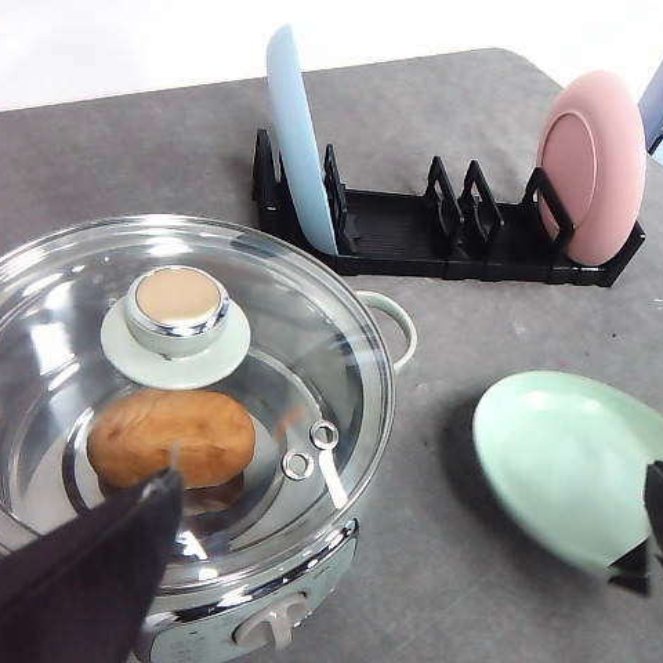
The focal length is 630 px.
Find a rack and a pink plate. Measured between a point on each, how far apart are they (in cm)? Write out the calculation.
Rack: at (437, 234), depth ≈ 70.1 cm
Pink plate: at (593, 159), depth ≈ 61.1 cm
Gap in the image plane ≈ 16.1 cm
Depth gap = 70.1 - 61.1 = 9.0 cm
Distance = √(gap in the image plane² + depth gap²) = √(16.1² + 9.0²) = 18.4 cm
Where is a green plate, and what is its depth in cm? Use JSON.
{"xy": [565, 445], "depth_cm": 54.6}
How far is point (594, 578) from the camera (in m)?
0.487
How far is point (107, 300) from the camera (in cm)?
40.0
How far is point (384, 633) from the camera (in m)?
0.419
